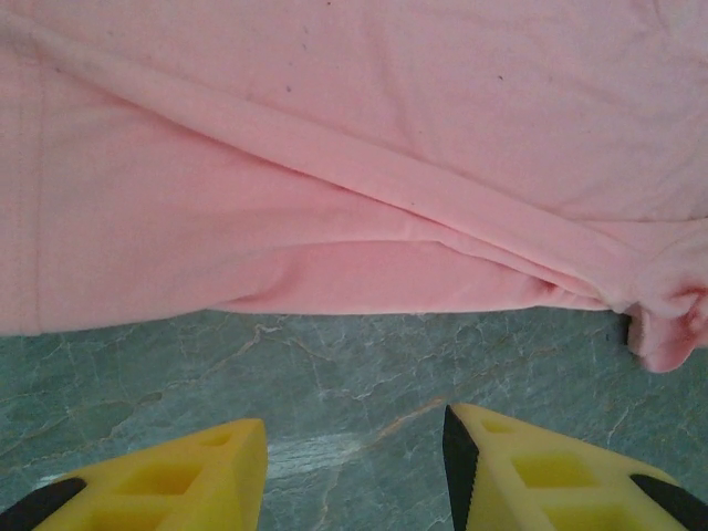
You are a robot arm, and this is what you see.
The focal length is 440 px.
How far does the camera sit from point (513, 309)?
12.2 inches from the camera.

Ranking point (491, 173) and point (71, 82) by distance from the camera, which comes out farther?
Point (491, 173), by depth.

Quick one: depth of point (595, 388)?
It's about 14.3 inches away.

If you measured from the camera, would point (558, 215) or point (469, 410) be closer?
Point (469, 410) is closer to the camera.

